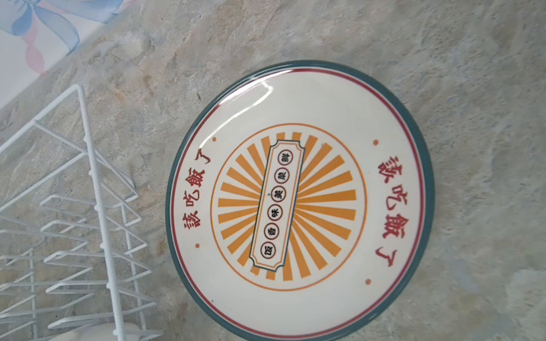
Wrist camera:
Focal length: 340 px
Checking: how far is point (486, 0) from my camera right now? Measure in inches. Around 10.9 in
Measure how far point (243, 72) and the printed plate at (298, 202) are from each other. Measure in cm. Around 13.7 cm
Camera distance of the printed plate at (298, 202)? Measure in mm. Around 268 mm
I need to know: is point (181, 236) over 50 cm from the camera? No
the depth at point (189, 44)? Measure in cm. Around 36.9 cm
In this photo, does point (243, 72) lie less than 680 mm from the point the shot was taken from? Yes
